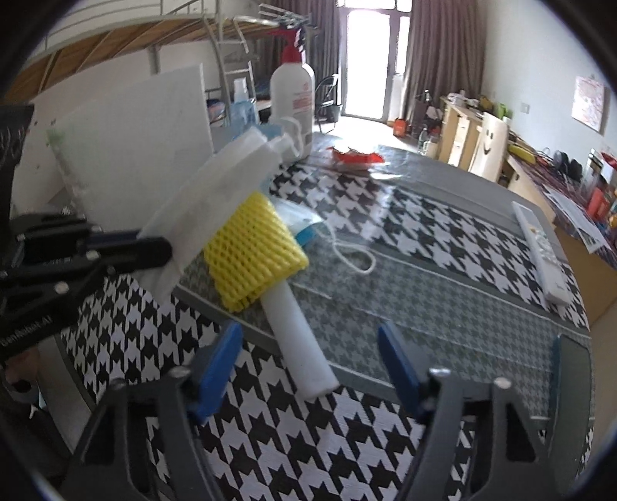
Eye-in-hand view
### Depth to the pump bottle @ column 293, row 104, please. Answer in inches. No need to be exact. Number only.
10

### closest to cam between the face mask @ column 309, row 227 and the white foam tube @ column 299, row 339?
white foam tube

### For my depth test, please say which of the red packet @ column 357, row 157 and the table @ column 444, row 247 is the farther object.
red packet

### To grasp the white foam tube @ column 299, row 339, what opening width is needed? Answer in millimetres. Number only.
22

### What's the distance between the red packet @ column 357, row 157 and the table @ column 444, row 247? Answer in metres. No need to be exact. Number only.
0.16

